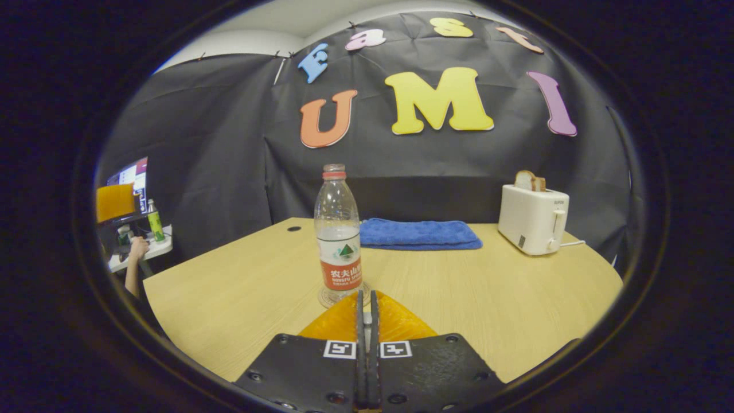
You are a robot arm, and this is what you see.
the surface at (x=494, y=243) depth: 0.404m
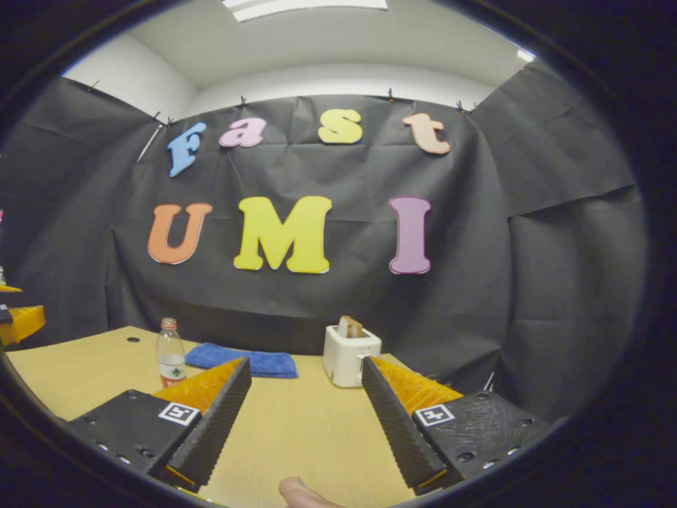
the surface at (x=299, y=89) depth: 1.038m
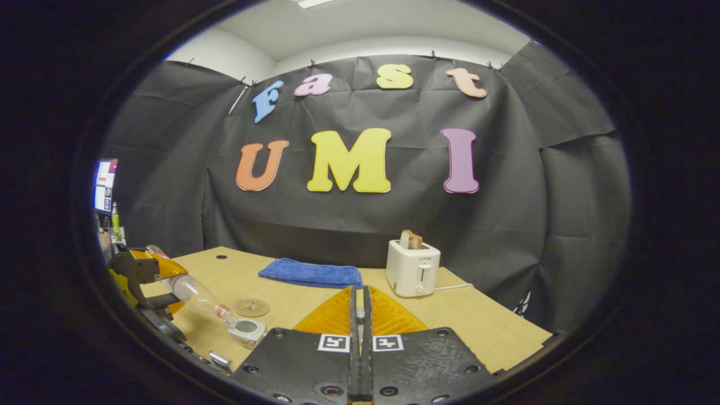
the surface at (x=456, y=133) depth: 0.582m
